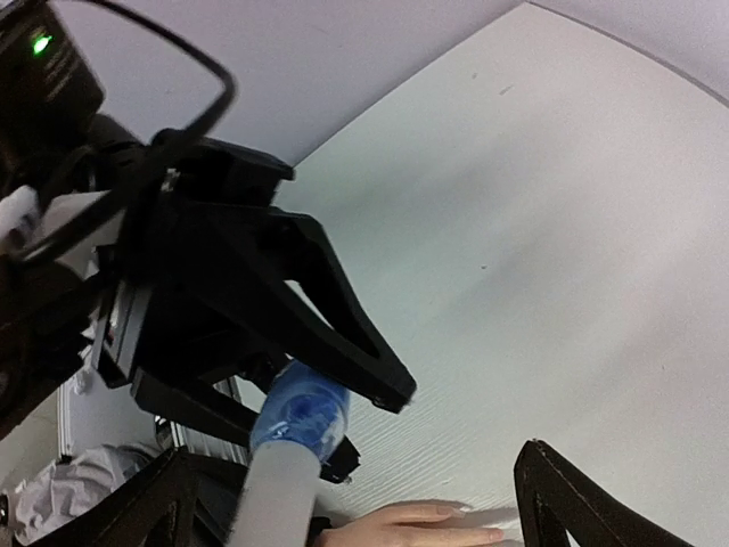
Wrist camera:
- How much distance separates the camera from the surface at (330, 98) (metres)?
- 0.560 metres.
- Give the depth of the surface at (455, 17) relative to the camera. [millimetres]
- 530 millimetres.
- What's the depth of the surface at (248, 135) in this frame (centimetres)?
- 55.1 centimetres.
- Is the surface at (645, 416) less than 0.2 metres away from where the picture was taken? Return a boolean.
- False
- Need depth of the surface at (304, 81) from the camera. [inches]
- 20.7 inches.
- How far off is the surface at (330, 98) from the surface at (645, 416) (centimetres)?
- 56.9 centimetres.
